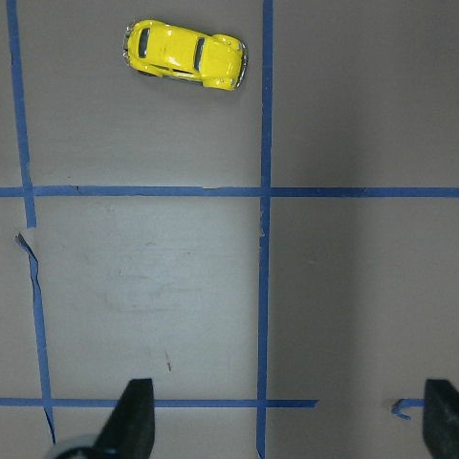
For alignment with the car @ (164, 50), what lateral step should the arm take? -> 3.6 inches to the left.
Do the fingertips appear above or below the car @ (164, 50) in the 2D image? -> Below.
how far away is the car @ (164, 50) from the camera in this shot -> 15.8 inches.
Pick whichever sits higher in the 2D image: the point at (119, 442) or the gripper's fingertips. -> The gripper's fingertips.
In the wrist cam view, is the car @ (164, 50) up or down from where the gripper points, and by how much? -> 7.7 inches up.
